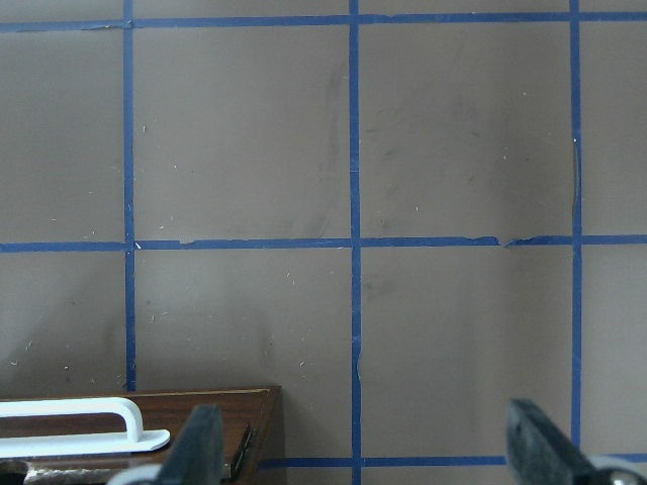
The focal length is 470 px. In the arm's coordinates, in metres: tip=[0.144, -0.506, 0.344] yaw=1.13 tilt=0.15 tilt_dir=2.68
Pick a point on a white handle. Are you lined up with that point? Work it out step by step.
White handle: at (135, 440)
Going straight down, the gripper lands at: (339, 312)
Gap right in the picture ~ -0.171 m
Gap up in the picture ~ -0.088 m
Picture right, in the arm's axes = (cos(yaw), sin(yaw)) = (cos(1.13), sin(1.13)) = (0.427, 0.904)
Picture up, in the arm's axes = (-sin(yaw), cos(yaw)) = (-0.904, 0.427)
Move = gap right * picture right + gap up * picture up = -0.171 * (0.427, 0.904) + (-0.088) * (-0.904, 0.427) = (0.007, -0.192) m
Target = tip + move = (0.144, -0.506) + (0.007, -0.192) = (0.151, -0.698) m
Length of the move = sqrt(0.007**2 + (-0.192)**2) = 0.192 m
Lined up (within 0.02 m)? 0.192 >= 0.02, so no
